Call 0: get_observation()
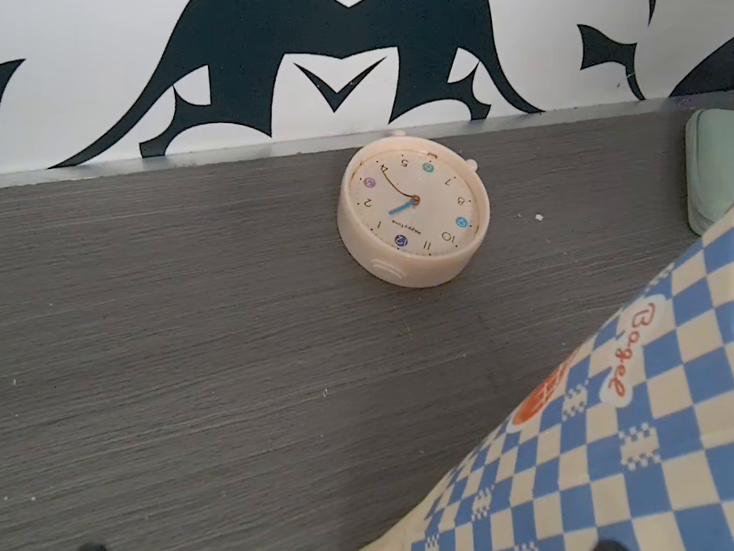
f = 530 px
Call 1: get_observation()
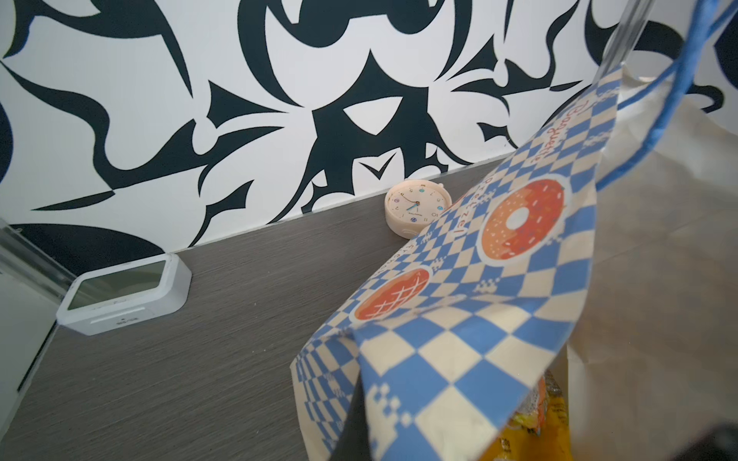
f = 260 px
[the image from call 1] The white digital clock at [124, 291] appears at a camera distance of 35.7 cm.
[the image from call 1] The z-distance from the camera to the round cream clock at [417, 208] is 47.8 cm.
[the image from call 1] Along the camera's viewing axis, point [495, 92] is 56.9 cm out.
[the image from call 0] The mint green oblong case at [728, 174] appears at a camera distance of 52.1 cm.
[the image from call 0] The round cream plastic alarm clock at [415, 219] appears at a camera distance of 43.1 cm.
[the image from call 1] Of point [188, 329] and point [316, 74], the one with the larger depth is point [316, 74].
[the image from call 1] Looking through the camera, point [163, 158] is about 40.6 cm away.
